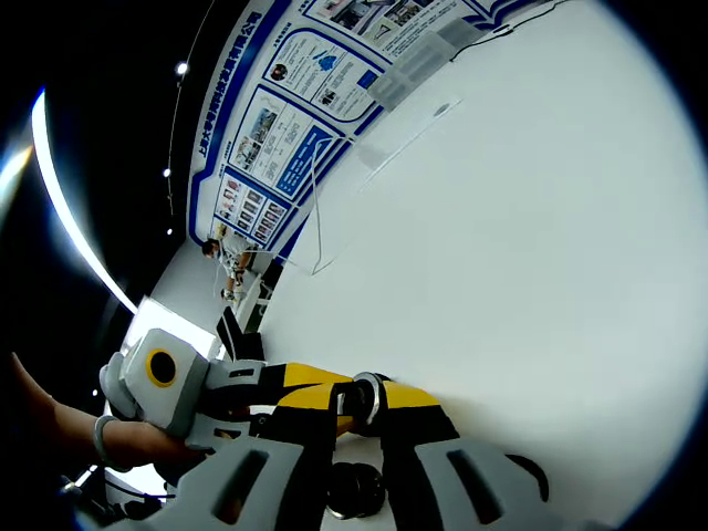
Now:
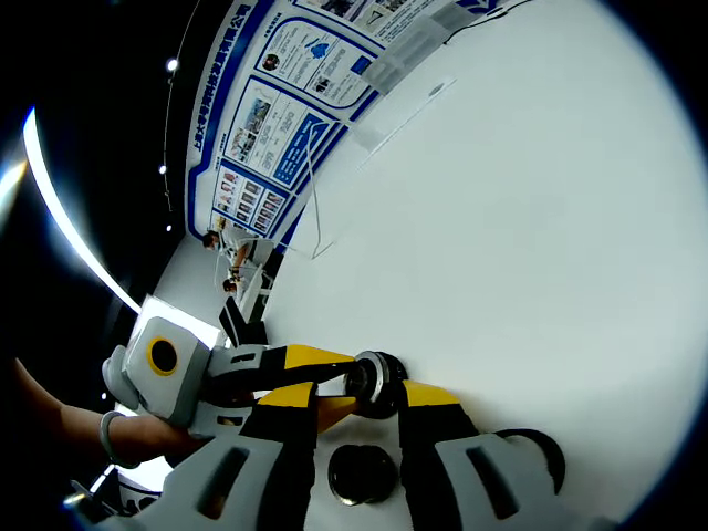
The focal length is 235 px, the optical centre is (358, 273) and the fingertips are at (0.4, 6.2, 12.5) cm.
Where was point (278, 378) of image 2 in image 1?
[276, 395]
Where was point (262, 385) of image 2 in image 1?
[261, 400]
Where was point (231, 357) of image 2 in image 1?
[230, 371]
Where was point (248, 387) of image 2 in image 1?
[246, 402]
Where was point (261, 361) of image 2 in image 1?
[260, 377]
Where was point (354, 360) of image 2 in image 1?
[352, 380]
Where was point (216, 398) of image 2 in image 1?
[213, 411]
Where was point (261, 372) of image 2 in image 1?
[260, 388]
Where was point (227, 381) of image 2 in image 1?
[225, 394]
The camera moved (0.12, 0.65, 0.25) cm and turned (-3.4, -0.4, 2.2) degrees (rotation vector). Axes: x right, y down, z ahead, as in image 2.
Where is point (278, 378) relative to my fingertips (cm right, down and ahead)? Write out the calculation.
Match in image 1: (276, 395)
Lens distortion: too large to triangulate
Depth by eye ≈ 14.3 cm
Right of the camera ≈ -5.5 cm
Down from the camera ≈ 7.3 cm
Offset = (right, down, depth) - fingertips = (-5.5, 7.3, 14.3) - (0.4, 6.2, 12.5) = (-5.9, 1.1, 1.8) cm
Between the fingers? no
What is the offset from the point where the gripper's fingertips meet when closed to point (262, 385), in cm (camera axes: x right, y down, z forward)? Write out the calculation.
Match in image 1: (261, 400)
Lens distortion: too large to triangulate
Depth by eye ≈ 15.0 cm
Right of the camera ≈ -7.1 cm
Down from the camera ≈ 8.3 cm
Offset = (right, down, depth) - fingertips = (-7.1, 8.3, 15.0) - (0.4, 6.2, 12.5) = (-7.5, 2.1, 2.5) cm
Between the fingers? no
